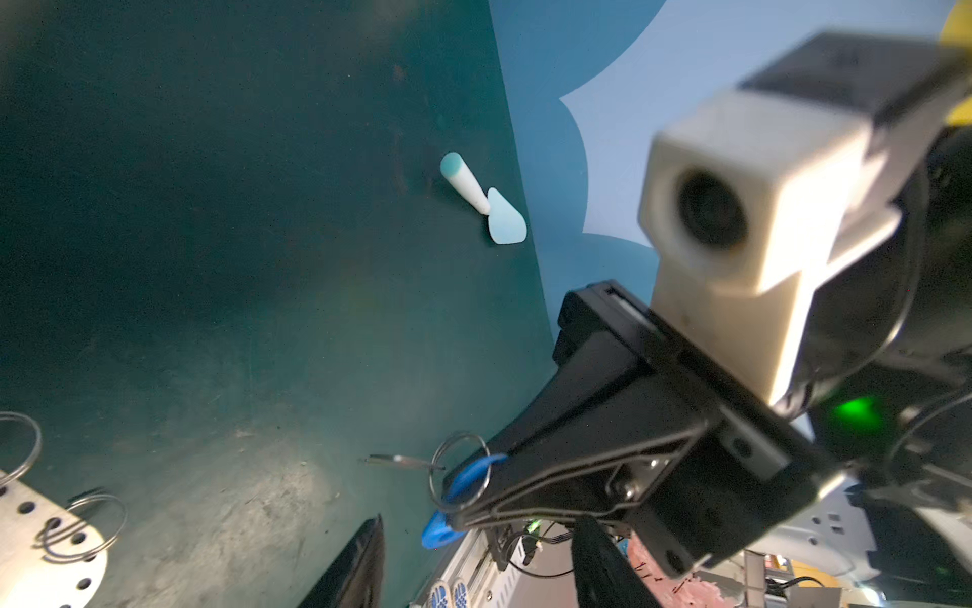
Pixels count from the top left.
Question: Relative to the TCP, is the pale blue spade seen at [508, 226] off to the right?
[a] Yes [b] No
Answer: a

Question: If the hand keeps moving straight where it points, how far until the fingertips are level with the pale blue spade?
[a] 429 millimetres [b] 758 millimetres
Answer: a

